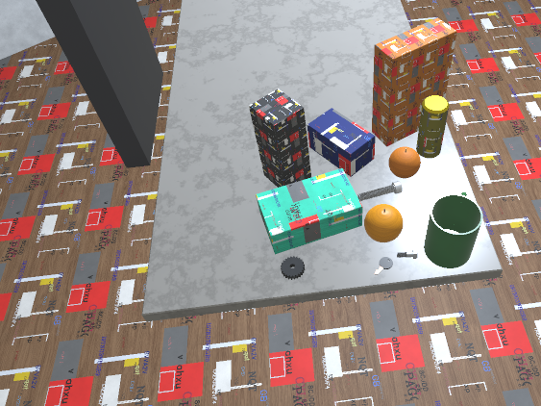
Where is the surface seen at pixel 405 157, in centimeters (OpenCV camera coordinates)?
(27.1, -9.2, 97.6)

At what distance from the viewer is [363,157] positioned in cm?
102.9

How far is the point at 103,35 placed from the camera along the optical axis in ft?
6.556

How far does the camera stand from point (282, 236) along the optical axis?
90.8cm

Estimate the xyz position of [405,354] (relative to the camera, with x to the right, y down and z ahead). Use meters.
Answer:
(0.457, 0.514, 1.633)

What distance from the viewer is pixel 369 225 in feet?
2.938

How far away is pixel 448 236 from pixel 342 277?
20.6cm

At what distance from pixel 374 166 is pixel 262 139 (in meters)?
0.254

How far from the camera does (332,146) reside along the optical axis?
1.025 metres

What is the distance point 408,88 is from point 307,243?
0.376 m

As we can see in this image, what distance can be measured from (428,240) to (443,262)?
0.049 meters

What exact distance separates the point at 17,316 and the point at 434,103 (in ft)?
5.629

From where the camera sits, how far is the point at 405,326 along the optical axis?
1.694 m

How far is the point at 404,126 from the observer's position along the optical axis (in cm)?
106.1

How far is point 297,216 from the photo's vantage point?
3.006ft

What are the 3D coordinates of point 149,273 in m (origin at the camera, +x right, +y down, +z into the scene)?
(-0.222, 0.132, 0.960)

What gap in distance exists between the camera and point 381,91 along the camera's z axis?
3.270 feet

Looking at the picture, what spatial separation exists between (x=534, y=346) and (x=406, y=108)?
1070 millimetres
